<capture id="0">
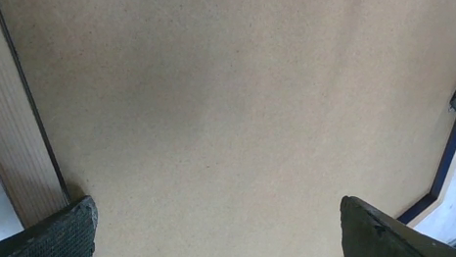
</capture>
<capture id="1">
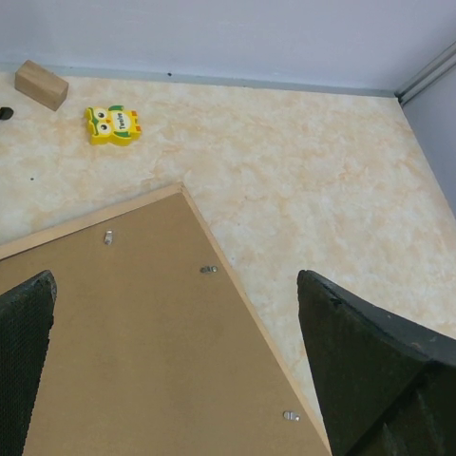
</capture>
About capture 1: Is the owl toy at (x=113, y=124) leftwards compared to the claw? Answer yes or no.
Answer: yes
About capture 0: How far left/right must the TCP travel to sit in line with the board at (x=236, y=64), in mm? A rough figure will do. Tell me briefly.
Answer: Looks like 7 mm right.
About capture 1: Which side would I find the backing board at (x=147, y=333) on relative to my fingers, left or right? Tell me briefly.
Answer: Left.
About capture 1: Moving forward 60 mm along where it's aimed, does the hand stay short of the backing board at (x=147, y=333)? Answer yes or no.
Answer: yes
